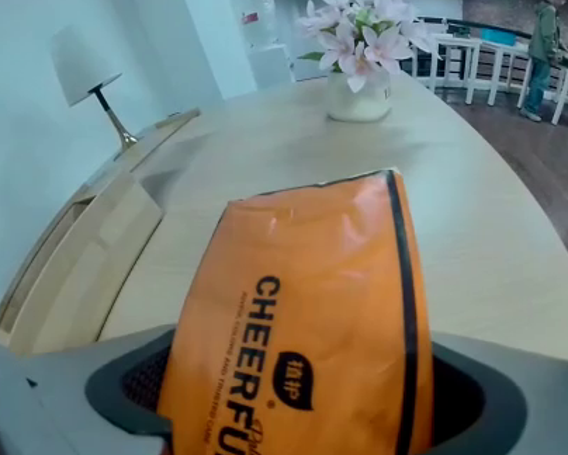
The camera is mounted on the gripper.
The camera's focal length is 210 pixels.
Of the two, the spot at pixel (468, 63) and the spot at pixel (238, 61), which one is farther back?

The spot at pixel (468, 63)

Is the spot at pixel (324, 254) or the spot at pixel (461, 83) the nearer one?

The spot at pixel (324, 254)

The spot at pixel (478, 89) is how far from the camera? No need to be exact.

~189 centimeters

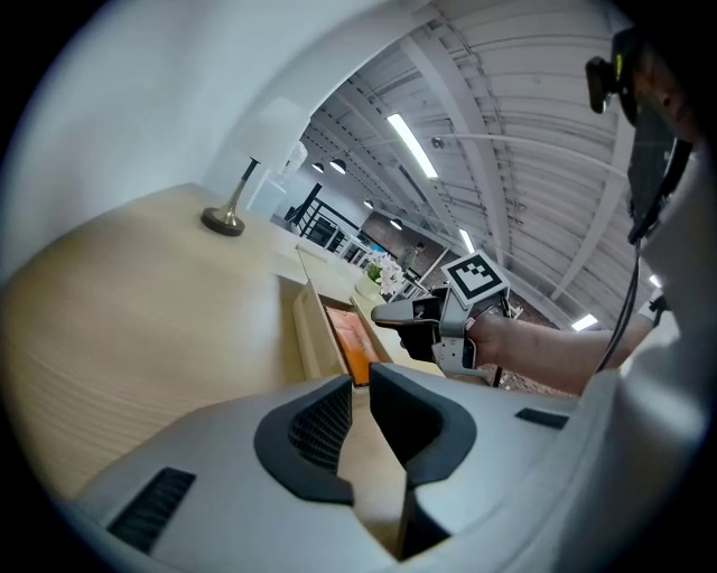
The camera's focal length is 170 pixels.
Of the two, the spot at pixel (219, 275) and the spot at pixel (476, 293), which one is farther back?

The spot at pixel (219, 275)

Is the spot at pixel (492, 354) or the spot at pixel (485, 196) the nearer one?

The spot at pixel (492, 354)

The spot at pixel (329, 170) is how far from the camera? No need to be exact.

~482 centimeters

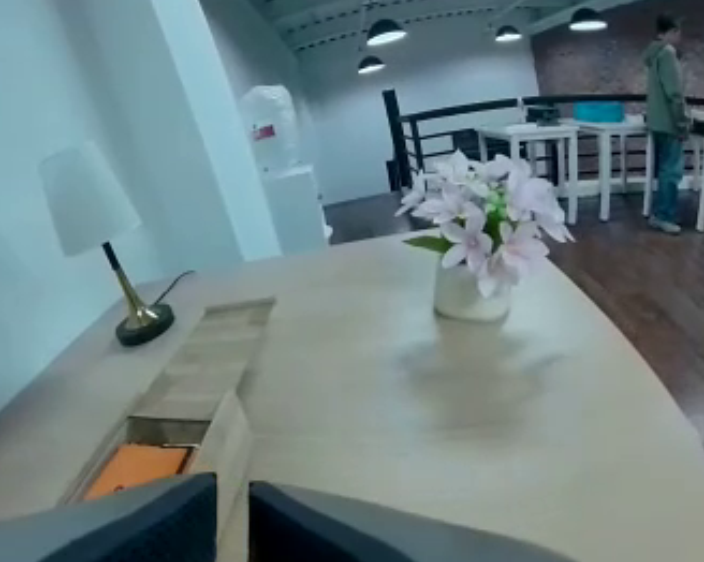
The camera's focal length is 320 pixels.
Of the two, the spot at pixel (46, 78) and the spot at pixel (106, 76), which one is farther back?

The spot at pixel (106, 76)

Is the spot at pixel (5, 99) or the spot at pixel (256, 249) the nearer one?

The spot at pixel (5, 99)

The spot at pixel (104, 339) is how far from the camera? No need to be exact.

~55 centimeters

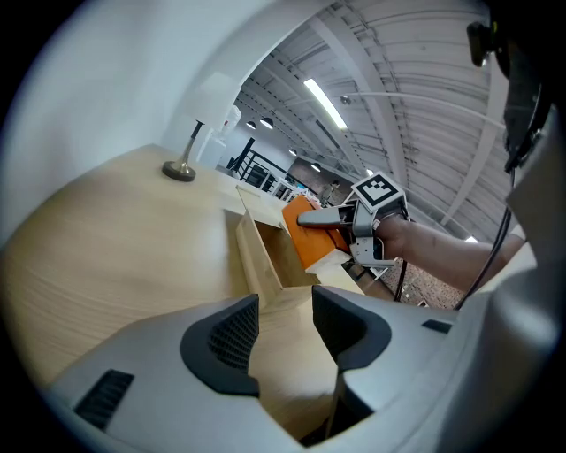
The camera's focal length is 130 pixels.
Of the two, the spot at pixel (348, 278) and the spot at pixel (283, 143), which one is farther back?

The spot at pixel (283, 143)

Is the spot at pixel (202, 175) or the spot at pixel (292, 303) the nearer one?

The spot at pixel (292, 303)

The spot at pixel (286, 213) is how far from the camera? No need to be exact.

~29 centimeters

